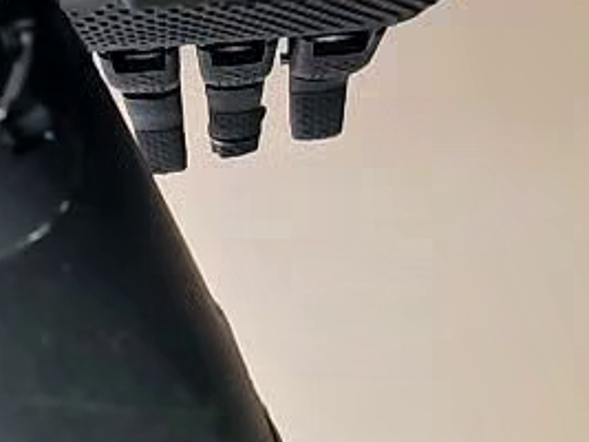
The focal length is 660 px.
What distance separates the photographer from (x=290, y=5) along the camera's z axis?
0.076 m

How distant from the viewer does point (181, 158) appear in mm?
188

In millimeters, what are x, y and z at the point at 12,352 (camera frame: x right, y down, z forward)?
(-25, 12, 56)

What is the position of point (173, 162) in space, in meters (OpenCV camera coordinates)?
(-0.035, -0.017, 0.187)

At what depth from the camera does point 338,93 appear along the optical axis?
20.4 cm

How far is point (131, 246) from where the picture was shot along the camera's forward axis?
6.0 cm

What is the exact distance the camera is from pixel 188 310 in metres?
0.066

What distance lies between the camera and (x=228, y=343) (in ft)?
0.233

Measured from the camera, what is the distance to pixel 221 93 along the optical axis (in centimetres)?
16.1

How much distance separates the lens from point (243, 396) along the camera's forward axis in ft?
0.236

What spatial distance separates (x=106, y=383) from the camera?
0.061 meters
